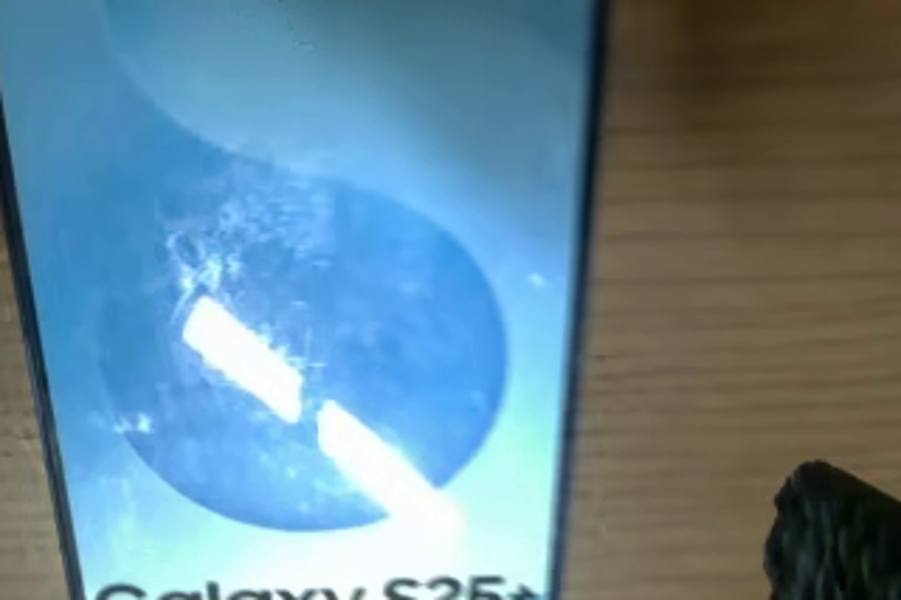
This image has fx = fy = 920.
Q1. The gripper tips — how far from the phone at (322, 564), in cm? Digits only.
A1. 4.6

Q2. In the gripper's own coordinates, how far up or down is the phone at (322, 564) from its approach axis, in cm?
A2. 3.6 down

